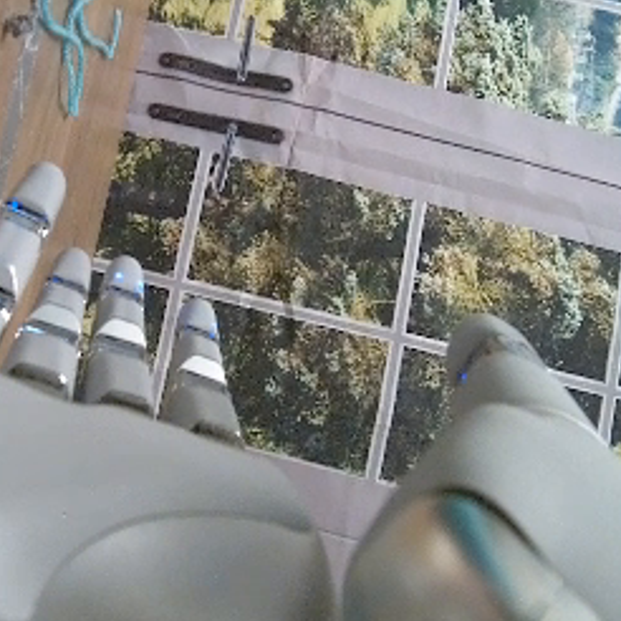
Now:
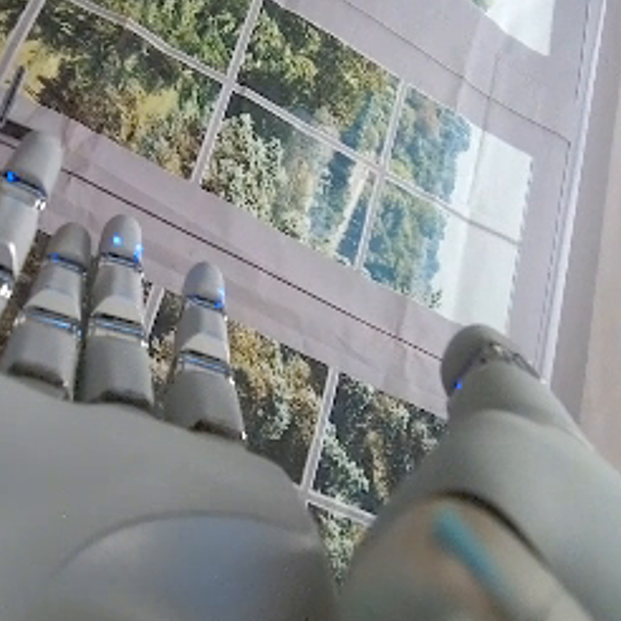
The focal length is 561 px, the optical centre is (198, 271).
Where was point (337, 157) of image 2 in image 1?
[599, 17]
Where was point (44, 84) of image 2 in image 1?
[274, 27]
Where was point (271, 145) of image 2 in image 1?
[517, 24]
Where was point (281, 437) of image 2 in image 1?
[575, 335]
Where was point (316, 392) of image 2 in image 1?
[610, 282]
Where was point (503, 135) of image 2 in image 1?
out of view
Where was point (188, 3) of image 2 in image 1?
out of view
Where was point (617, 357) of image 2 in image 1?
out of view
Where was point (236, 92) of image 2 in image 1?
out of view
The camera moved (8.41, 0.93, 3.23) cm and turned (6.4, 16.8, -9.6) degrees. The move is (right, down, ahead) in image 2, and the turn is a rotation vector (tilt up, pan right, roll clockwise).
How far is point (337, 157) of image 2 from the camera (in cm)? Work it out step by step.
Same point in image 1: (599, 17)
Lens distortion: small, but non-square pixels can throw off triangulation
Depth by eye ≈ 61.7 cm
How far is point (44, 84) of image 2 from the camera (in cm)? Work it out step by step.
Same point in image 1: (274, 27)
Lens distortion: small, but non-square pixels can throw off triangulation
Depth by eye ≈ 51.8 cm
